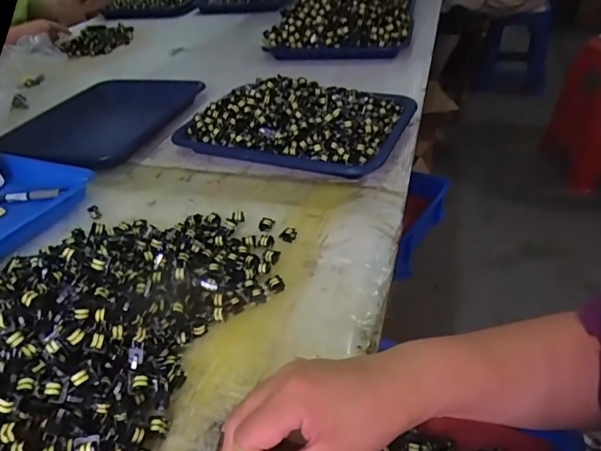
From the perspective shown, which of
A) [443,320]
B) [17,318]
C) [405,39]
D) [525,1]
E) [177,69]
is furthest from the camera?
[525,1]

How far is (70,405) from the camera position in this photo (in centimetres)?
29.3

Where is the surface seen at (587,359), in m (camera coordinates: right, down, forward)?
(0.202, 0.094, 0.322)

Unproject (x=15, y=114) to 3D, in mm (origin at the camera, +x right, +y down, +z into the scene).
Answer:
(-589, -230, 915)

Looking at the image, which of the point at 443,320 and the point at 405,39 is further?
the point at 443,320

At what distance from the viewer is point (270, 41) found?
3.422 feet

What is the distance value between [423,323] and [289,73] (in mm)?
769

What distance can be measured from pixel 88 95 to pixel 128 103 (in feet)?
0.321

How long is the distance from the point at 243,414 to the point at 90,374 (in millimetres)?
118

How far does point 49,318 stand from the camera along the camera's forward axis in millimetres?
321

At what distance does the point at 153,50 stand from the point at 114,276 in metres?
1.065

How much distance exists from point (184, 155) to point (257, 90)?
154mm

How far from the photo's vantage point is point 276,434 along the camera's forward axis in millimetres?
254

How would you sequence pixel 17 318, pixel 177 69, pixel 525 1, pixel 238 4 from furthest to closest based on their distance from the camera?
1. pixel 525 1
2. pixel 238 4
3. pixel 177 69
4. pixel 17 318

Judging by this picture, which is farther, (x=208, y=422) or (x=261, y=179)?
(x=261, y=179)

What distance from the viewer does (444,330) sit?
131.1 cm

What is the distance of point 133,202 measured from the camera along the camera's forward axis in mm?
561

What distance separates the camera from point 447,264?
4.108ft

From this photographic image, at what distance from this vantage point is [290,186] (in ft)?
1.957

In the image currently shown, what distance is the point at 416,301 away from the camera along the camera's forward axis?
1260mm

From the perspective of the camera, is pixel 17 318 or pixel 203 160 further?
pixel 203 160

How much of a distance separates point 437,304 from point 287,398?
1.108m

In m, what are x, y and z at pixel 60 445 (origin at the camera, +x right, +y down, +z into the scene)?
(-0.149, 0.136, 0.279)
